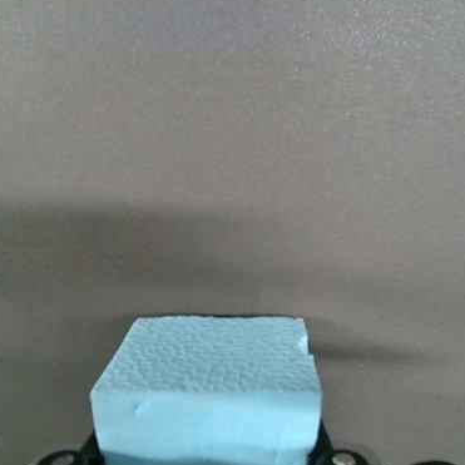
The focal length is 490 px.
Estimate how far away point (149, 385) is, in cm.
12.1
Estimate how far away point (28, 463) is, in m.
0.20
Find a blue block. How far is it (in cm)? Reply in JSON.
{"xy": [206, 402], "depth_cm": 11.8}
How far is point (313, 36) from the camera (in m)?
0.16
